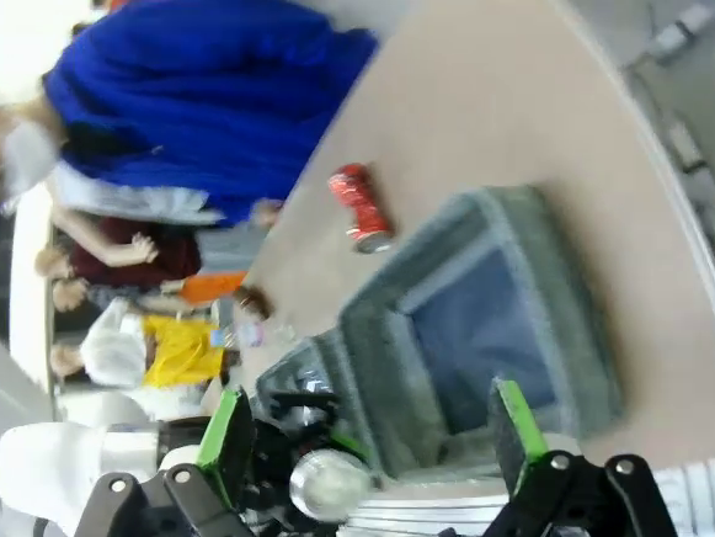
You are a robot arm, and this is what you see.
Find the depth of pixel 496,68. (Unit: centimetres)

40.7 centimetres from the camera.

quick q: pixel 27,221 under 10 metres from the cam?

yes

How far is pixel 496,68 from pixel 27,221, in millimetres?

They're about 6267 millimetres apart.

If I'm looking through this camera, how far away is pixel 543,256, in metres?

Its depth is about 0.316 metres.

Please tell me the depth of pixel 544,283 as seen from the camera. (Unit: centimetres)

The depth is 30.5 centimetres.

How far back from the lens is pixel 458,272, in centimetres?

About 46.4 centimetres from the camera.

